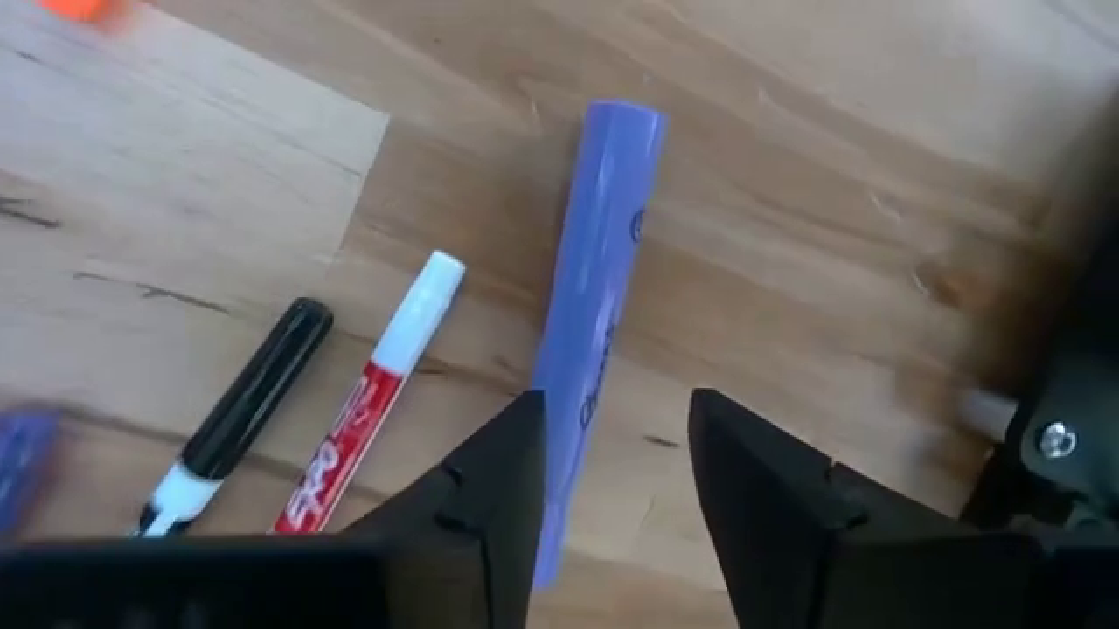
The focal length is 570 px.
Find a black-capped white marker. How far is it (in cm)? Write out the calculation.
Location: (215, 448)
Edges: (214, 408), (255, 439)
Span in the image = √((255 - 214)² + (439 - 408)²) = 51 px
Real span ≈ 1.1 cm
Depth = focal length × real span / span in the image = 570 × 1.1 / 51 = 12.3 cm
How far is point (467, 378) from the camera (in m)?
0.14
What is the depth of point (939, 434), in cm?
17.5
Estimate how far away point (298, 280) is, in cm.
13.2
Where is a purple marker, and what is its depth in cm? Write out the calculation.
Location: (623, 124)
Edges: (543, 336), (608, 350)
Span in the image = √((608 - 543)² + (350 - 336)²) = 66 px
Real span ≈ 1.5 cm
Depth = focal length × real span / span in the image = 570 × 1.5 / 66 = 13.0 cm
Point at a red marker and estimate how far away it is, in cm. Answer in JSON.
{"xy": [422, 311], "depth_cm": 13.2}
